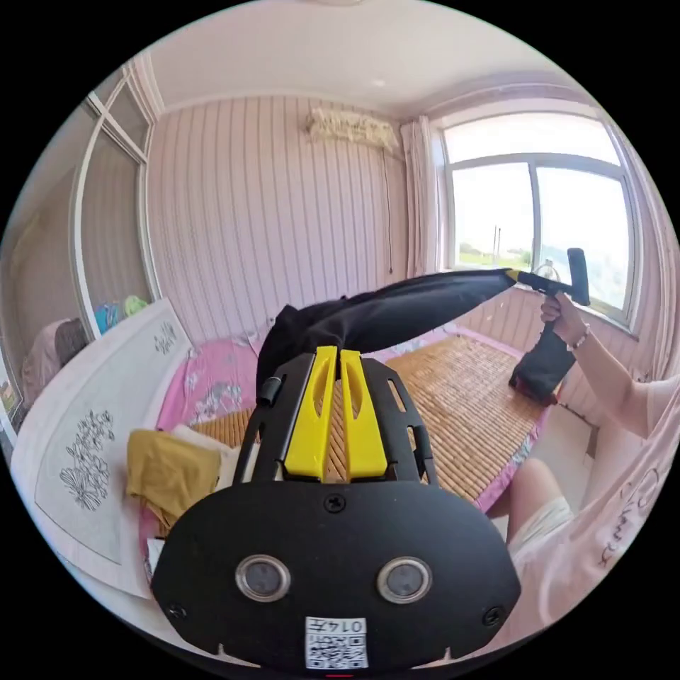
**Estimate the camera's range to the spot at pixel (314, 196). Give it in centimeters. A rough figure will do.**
About 194 cm.

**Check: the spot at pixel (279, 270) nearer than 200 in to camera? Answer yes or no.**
Yes.

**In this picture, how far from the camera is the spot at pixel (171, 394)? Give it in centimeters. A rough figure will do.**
About 111 cm.

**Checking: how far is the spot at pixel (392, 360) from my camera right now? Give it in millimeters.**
About 1342 mm.

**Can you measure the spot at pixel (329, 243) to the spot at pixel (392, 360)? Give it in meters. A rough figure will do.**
About 1.67 m.

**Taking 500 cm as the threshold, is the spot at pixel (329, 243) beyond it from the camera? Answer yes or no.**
No.

